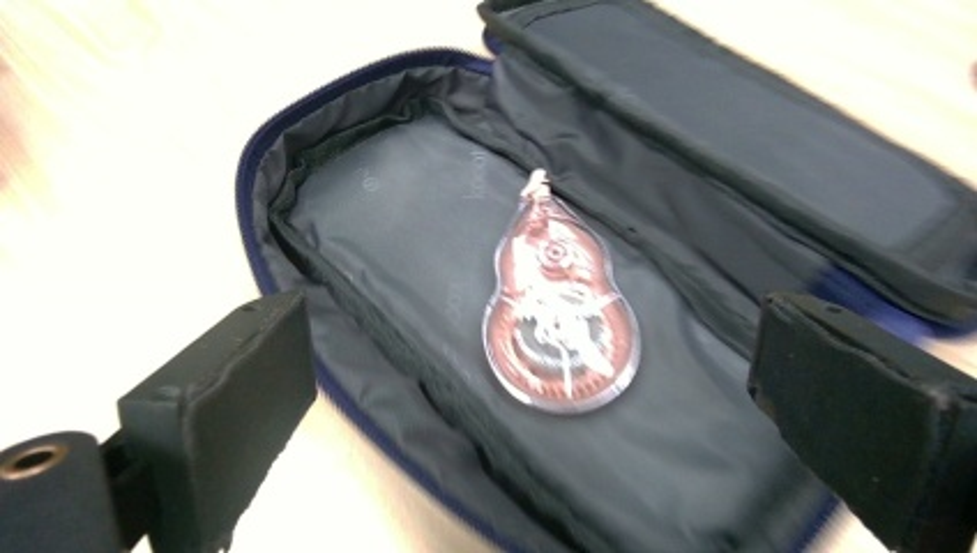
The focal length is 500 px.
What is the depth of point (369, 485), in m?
0.170
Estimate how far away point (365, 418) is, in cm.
13.8
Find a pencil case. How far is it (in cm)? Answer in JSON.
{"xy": [646, 286], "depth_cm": 19.1}
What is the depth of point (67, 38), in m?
0.296
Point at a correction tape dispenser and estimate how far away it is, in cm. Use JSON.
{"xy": [558, 312], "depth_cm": 18.5}
